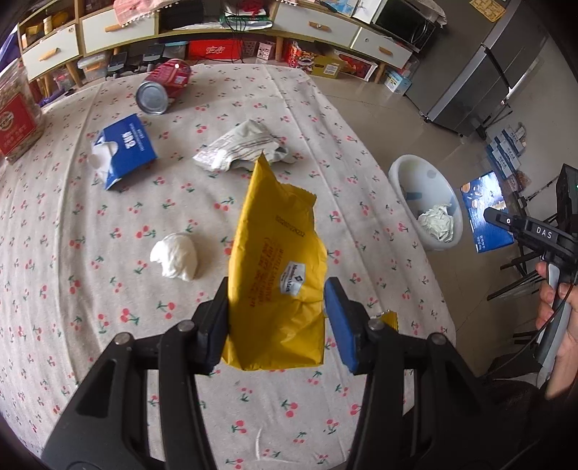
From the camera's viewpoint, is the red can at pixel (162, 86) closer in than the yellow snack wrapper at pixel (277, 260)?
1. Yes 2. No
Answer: 2. No
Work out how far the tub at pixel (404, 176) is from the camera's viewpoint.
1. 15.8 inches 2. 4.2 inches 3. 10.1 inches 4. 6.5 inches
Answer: 1. 15.8 inches
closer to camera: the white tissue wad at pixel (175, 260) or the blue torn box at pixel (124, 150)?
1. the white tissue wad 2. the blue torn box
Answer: 1. the white tissue wad
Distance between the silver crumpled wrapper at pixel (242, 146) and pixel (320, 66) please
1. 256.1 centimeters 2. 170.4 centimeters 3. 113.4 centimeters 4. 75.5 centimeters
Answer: 3. 113.4 centimeters
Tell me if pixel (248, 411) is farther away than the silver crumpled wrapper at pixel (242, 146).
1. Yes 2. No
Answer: 2. No
